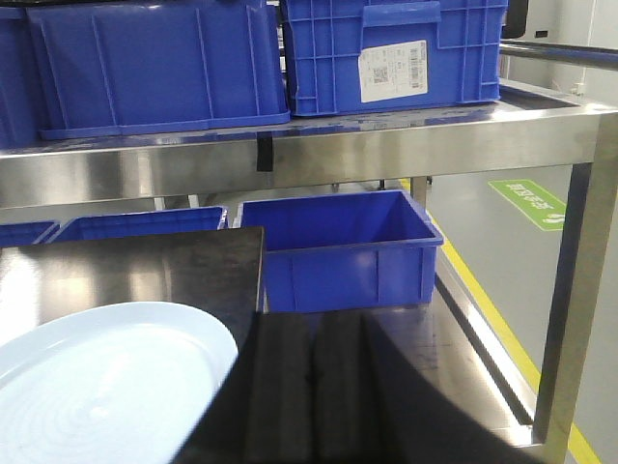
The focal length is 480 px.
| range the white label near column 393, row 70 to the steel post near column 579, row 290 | 38.7 centimeters |
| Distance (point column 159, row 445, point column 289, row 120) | 50.8 centimeters |
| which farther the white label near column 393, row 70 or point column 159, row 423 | the white label near column 393, row 70 |
